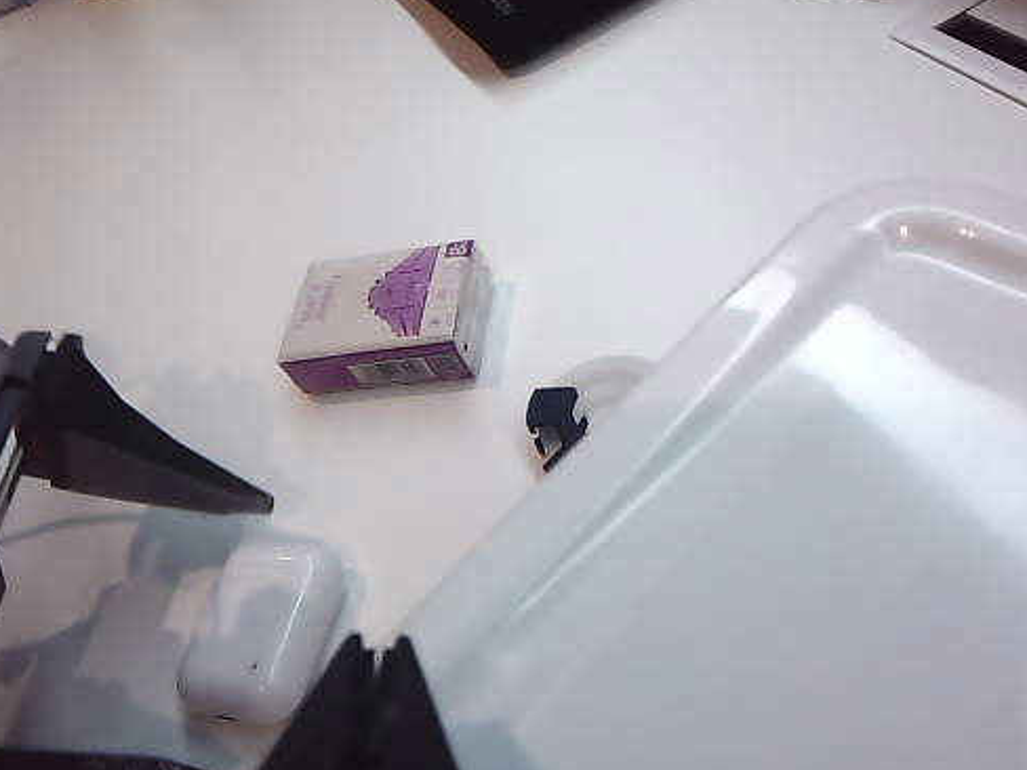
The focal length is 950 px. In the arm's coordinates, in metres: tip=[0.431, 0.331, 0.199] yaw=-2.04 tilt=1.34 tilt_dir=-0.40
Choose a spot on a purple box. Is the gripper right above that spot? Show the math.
Purple box: pixel (396, 316)
Going straight down, the gripper lands: below the image
Gap right in the image ≈ -0.069 m
Gap up in the image ≈ 0.205 m
Image right, in the arm's axes = (cos(yaw), sin(yaw)) = (cos(-2.04), sin(-2.04)) = (-0.452, -0.892)
Image up, in the arm's axes = (-sin(yaw), cos(yaw)) = (0.892, -0.452)
Move = gap right × image right + gap up × image up = -0.069 × (-0.452, -0.892) + 0.205 × (0.892, -0.452) = (0.214, -0.031) m
Goal = tip + move = (0.431, 0.331) + (0.214, -0.031) = (0.645, 0.300) m
Length of the move = √(0.214² + (-0.031)²) = 0.216 m
Lined up (within 0.02 m)? 0.216 ≥ 0.02, so no
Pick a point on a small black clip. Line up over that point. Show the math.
Small black clip: pixel (554, 421)
Going straight down, the gripper lands: below the image
Gap right in the image ≈ -0.013 m
Gap up in the image ≈ 0.152 m
Image right, in the arm's axes = (cos(yaw), sin(yaw)) = (cos(-2.04), sin(-2.04)) = (-0.452, -0.892)
Image up, in the arm's axes = (-sin(yaw), cos(yaw)) = (0.892, -0.452)
Move = gap right × image right + gap up × image up = -0.013 × (-0.452, -0.892) + 0.152 × (0.892, -0.452) = (0.141, -0.057) m
Goal = tip + move = (0.431, 0.331) + (0.141, -0.057) = (0.572, 0.274) m
Length of the move = √(0.141² + (-0.057)²) = 0.152 m
Already lined up (within 0.02 m)? 0.152 ≥ 0.02, so no
